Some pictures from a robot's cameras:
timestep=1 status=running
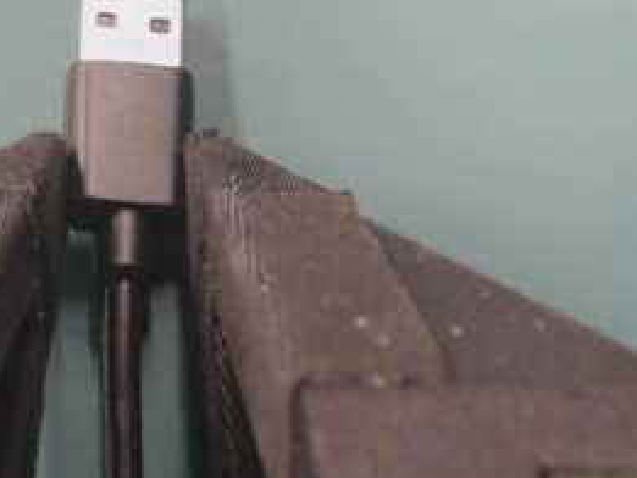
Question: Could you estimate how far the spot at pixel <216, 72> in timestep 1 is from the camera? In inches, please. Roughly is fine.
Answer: 6

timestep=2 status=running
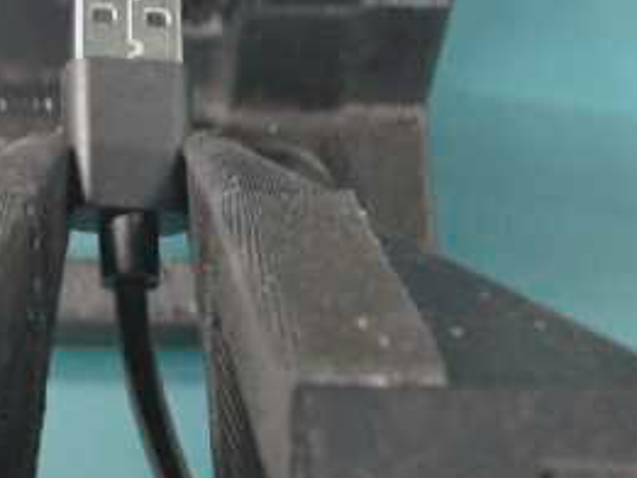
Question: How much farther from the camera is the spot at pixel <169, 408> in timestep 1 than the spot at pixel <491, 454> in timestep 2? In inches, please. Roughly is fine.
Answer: 3

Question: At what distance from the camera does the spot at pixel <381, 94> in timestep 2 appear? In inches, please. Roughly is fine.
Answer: 9

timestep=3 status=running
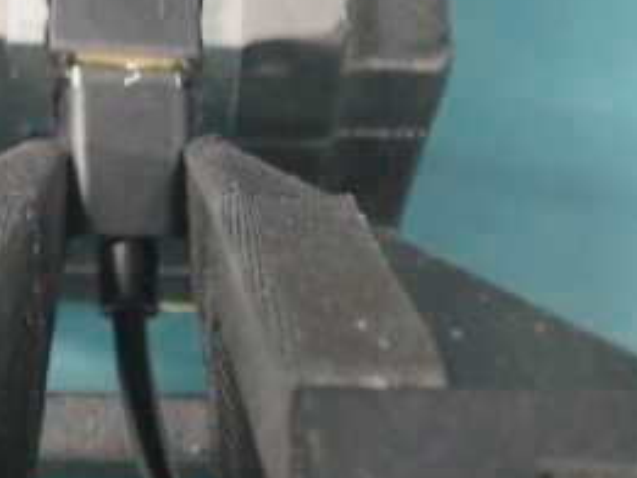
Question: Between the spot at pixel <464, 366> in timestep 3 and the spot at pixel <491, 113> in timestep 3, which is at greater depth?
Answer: spot at pixel <491, 113> in timestep 3

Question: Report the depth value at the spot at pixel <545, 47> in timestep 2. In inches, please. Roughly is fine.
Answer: 10

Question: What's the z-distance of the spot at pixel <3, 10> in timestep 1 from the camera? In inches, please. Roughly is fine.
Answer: 6

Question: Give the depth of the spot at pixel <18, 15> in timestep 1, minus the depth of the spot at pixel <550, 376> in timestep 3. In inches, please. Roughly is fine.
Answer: 2

